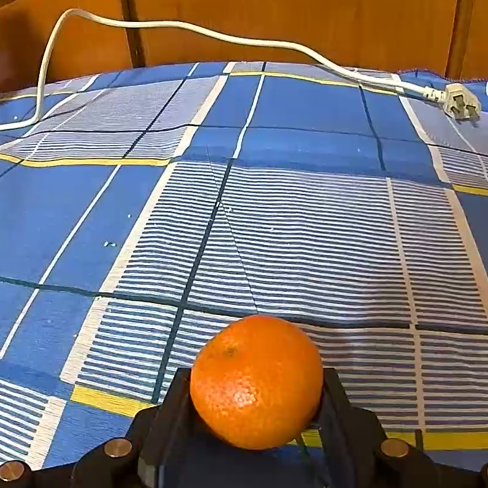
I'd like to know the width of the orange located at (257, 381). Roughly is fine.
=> Somewhere near 4 cm.
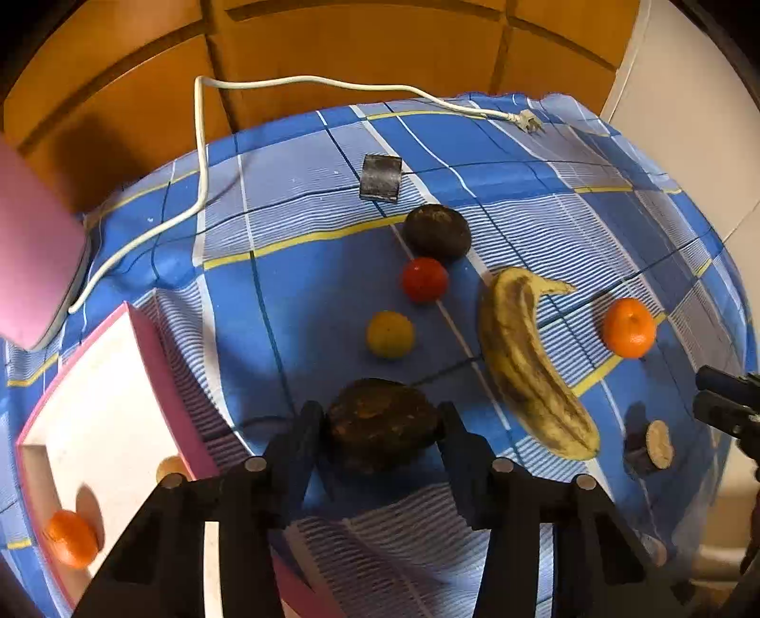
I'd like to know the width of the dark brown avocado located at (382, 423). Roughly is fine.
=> Somewhere near 4 cm.
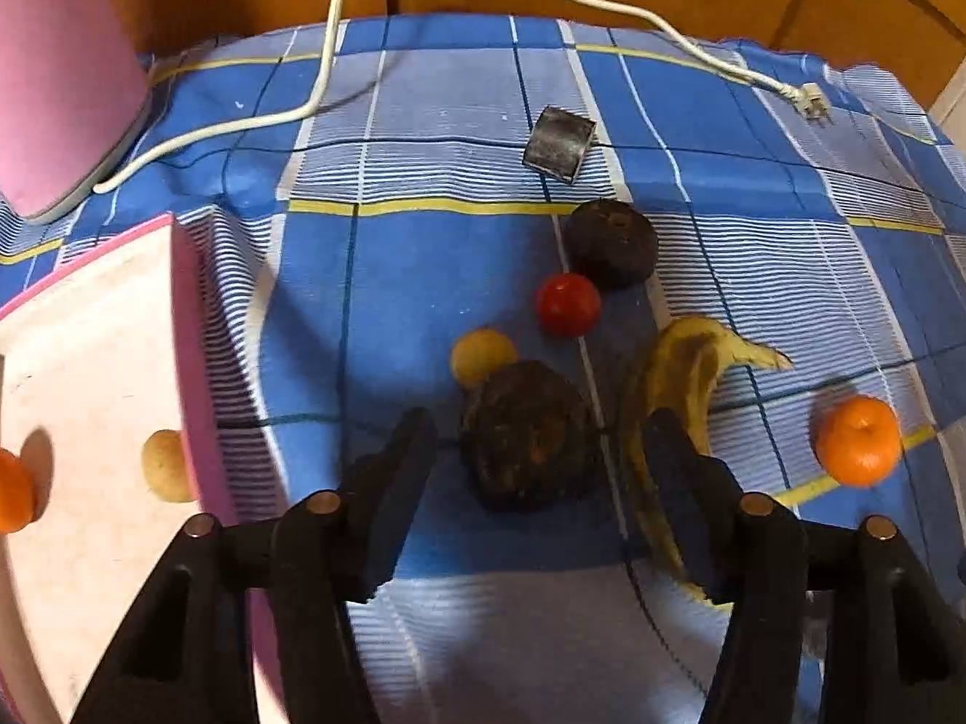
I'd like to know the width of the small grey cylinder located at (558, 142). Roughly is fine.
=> Somewhere near 3 cm.
